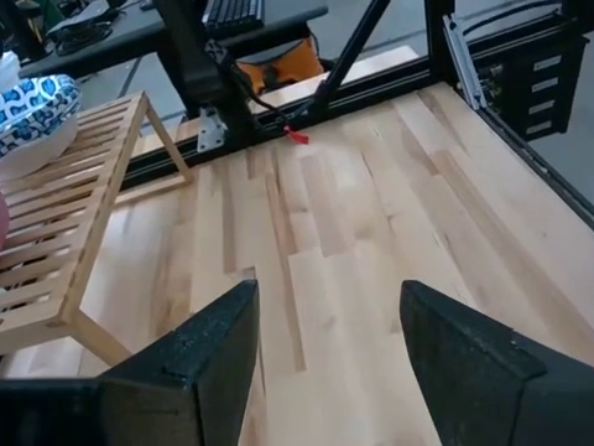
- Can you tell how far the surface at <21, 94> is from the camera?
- Roughly 0.547 metres.
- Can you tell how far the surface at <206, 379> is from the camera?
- Roughly 0.061 metres.
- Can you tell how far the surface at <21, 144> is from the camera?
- Roughly 0.437 metres.
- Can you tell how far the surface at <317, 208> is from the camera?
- Roughly 0.550 metres.
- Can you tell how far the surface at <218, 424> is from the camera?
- Roughly 0.069 metres.
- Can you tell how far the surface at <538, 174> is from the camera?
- Roughly 0.487 metres.
